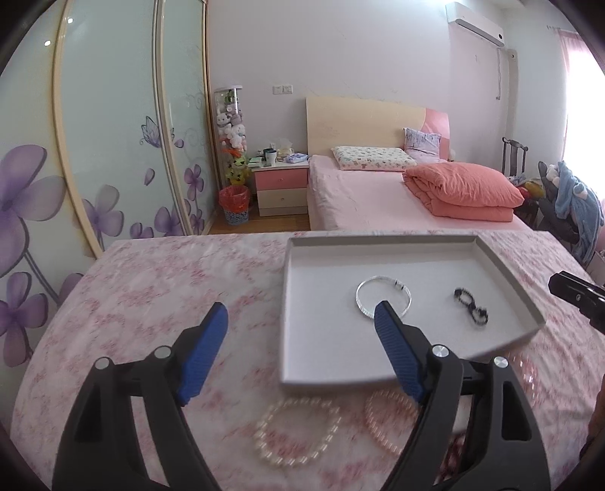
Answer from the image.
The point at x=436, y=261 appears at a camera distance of 31.6 centimetres.
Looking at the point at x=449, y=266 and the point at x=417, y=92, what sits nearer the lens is the point at x=449, y=266.
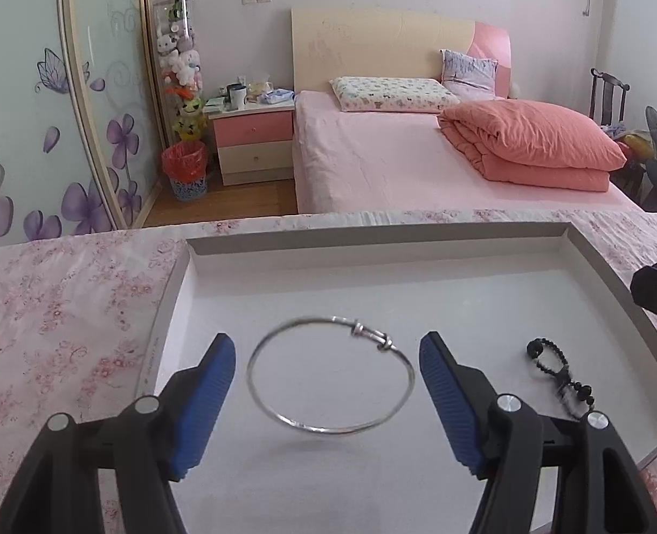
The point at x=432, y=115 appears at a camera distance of 154.1 centimetres.
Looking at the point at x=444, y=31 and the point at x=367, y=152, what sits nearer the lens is the point at x=367, y=152.
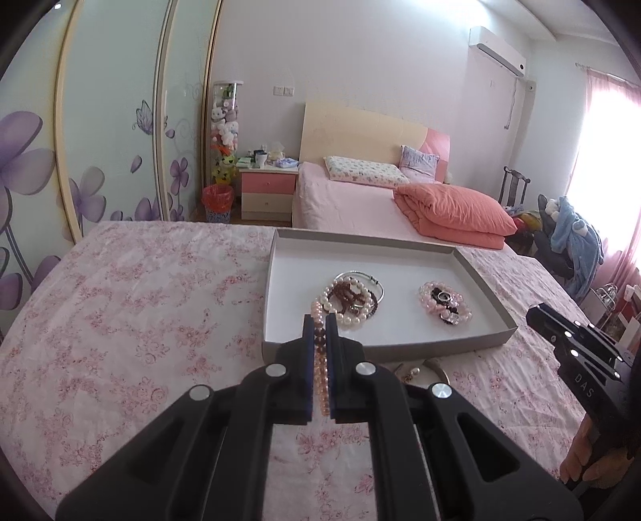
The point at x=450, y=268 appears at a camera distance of 40.4 centimetres.
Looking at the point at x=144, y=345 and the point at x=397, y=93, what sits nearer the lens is the point at x=144, y=345.
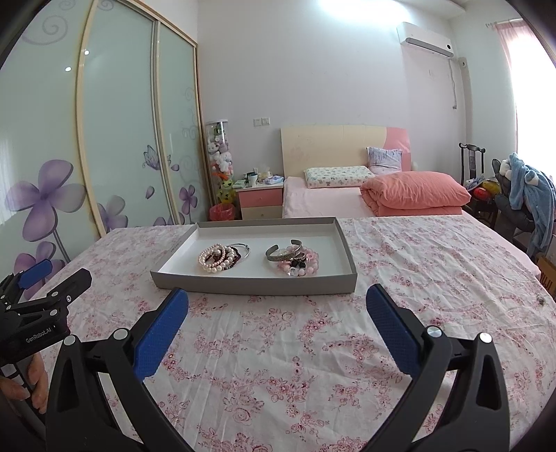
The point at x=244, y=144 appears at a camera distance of 222.9 centimetres.
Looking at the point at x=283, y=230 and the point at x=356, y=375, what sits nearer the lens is the point at x=356, y=375.
